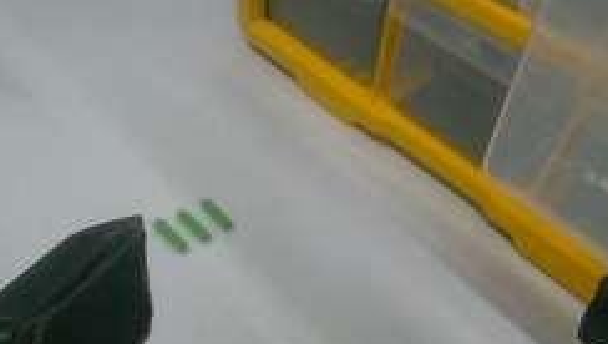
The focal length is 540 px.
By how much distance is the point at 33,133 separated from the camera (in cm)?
36.1

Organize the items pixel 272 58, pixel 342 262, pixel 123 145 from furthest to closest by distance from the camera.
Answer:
pixel 272 58 > pixel 123 145 > pixel 342 262

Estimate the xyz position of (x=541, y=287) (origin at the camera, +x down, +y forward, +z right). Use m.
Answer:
(0.065, 0.293, 0.133)

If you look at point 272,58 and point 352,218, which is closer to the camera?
point 352,218

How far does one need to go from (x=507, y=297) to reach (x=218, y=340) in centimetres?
15.6

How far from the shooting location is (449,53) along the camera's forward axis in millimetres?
305

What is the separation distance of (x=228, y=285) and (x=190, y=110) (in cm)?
14.7

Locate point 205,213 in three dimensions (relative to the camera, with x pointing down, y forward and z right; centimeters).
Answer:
(2.5, 32.0, -5.7)

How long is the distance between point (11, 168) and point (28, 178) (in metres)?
0.015

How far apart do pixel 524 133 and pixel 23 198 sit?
282mm

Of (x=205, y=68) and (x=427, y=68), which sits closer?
(x=427, y=68)

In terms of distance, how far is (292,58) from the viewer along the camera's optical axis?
0.396 m

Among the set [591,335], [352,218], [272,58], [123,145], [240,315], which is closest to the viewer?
[591,335]

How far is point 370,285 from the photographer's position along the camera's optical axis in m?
0.290

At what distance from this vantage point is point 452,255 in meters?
0.307

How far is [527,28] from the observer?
25.5 centimetres

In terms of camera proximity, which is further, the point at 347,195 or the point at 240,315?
the point at 347,195

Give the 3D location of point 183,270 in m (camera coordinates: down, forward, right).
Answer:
(0.054, 0.292, -0.065)

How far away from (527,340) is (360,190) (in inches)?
5.10

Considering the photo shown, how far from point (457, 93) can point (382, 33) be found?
0.060m

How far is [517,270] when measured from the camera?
0.301 metres

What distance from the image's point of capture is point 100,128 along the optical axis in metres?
0.368

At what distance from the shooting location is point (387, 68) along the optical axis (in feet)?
1.136
